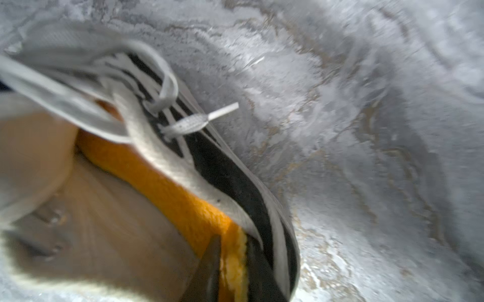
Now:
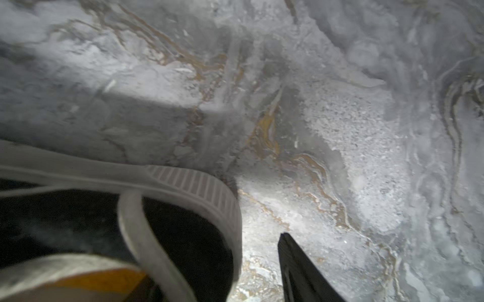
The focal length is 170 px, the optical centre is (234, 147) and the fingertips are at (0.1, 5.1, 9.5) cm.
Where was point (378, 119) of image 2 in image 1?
[482, 135]
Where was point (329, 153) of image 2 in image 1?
[426, 155]
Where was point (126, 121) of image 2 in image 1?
[262, 85]
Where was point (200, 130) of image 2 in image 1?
[313, 105]
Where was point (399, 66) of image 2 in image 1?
out of view
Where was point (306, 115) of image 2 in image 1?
[407, 114]
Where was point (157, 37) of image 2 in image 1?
[301, 36]
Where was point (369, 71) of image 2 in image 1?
[472, 90]
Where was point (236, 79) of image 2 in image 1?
[350, 73]
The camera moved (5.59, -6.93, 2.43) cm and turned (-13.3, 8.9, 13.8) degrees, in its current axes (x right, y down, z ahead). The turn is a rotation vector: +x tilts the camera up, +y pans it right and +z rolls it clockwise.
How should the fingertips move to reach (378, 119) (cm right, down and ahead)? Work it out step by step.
In image 1: (482, 135)
Lens distortion: small
Without the rotation = (482, 135) rotated by (13.3, -8.9, -13.8) degrees = (416, 50)
Parallax in y = 50 - 119 = -69 px
Pixels from centre = 50 - 147 = -97 px
Depth = (focal length * move down - pixels from centre * move ahead) / parallax = (170 * (-6.93) - (-97) * 2.43) / (-69) = (-1178.1 - (-235.71)) / (-69) = -942.39 / (-69) = 13.7 cm
Right of the camera ~ 11.7 cm
Down from the camera ~ -2.1 cm
Offset = (right, down, depth) - fingertips = (11.7, -2.1, 13.7) - (0.1, 5.1, 9.5) = (11.6, -7.2, 4.2) cm
If I closed now, would that point be between the fingertips? no
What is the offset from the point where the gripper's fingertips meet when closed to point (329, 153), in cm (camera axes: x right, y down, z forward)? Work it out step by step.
In image 1: (426, 155)
Lens distortion: small
Without the rotation = (426, 155) rotated by (13.3, -8.9, -13.8) degrees = (374, 78)
Parallax in y = 78 - 153 = -75 px
Pixels from centre = 78 - 147 = -69 px
Depth = (focal length * move down - pixels from centre * move ahead) / parallax = (170 * (-6.93) - (-69) * 2.43) / (-75) = (-1178.1 - (-167.67)) / (-75) = -1010.43 / (-75) = 13.5 cm
Right of the camera = (x - centre x) * depth / focal length = (329 - 234) * 13.5 / 170 = 7.5 cm
Down from the camera = (y - centre y) * depth / focal length = (153 - 147) * 13.5 / 170 = 0.5 cm
Offset = (right, down, depth) - fingertips = (7.5, 0.5, 13.5) - (0.1, 5.1, 9.5) = (7.4, -4.6, 4.0) cm
If I closed now, would that point be between the fingertips? no
